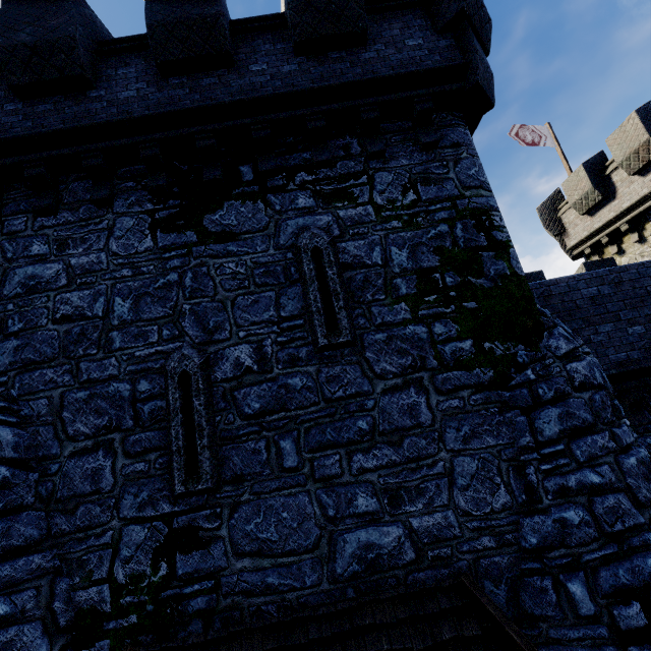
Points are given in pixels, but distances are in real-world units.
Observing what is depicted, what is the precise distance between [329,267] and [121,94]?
16.4 ft

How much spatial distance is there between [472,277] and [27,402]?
7251 millimetres

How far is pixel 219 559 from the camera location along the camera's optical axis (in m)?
4.37

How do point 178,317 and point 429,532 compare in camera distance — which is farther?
point 178,317

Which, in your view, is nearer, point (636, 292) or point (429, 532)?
point (429, 532)

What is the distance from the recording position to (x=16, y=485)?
451 centimetres

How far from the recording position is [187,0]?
579cm

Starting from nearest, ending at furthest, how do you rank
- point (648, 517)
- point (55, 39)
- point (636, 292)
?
point (648, 517), point (55, 39), point (636, 292)

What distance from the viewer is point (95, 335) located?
5223 millimetres

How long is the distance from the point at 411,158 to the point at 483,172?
54.0 inches

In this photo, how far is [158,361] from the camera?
16.7 feet

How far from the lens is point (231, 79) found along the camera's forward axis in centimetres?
597

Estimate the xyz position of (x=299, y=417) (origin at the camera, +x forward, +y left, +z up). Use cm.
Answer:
(484, 39, -137)

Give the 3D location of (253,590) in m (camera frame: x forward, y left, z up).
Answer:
(4.27, 0.94, -3.48)

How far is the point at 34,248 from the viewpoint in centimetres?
565

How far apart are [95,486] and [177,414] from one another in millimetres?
1491

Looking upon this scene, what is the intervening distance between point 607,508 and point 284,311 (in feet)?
16.9

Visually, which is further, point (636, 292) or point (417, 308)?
point (636, 292)

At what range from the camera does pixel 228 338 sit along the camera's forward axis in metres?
5.18

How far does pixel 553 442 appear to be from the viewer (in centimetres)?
462

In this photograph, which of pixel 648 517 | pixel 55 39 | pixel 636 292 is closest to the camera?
pixel 648 517

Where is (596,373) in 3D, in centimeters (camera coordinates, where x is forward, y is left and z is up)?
(495, -413, -74)

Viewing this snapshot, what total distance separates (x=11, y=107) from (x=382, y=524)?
9.38m
